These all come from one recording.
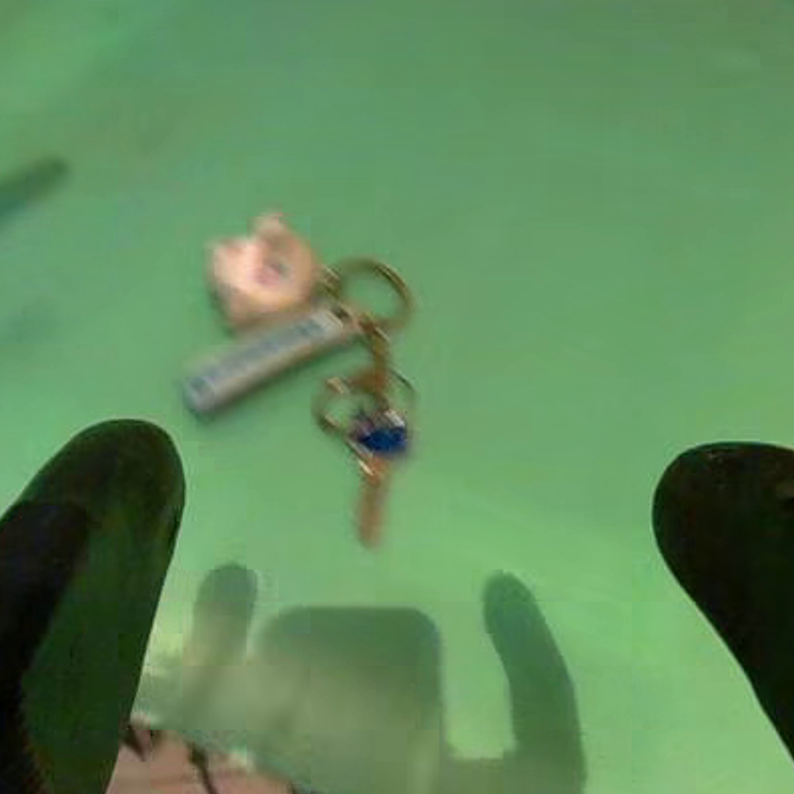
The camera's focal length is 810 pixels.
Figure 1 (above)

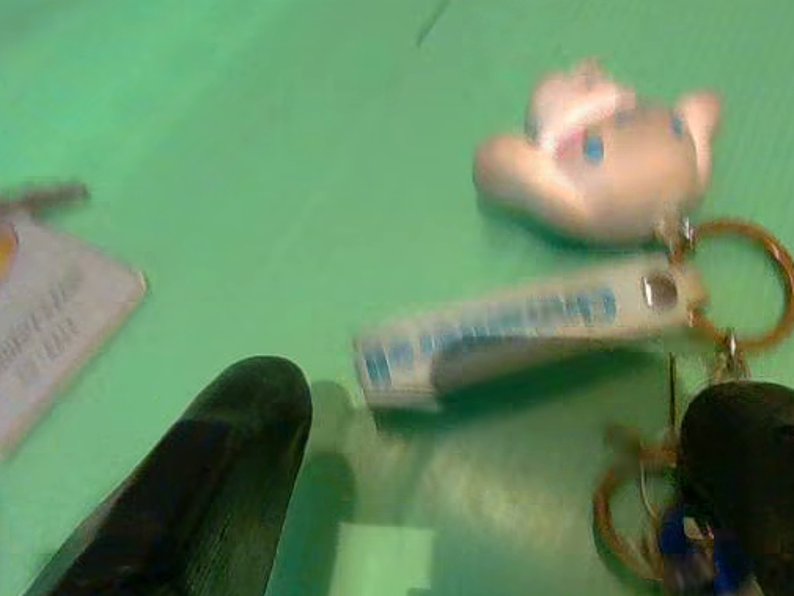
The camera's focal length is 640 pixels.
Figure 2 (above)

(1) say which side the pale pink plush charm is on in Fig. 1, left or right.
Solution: left
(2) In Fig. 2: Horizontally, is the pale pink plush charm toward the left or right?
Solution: right
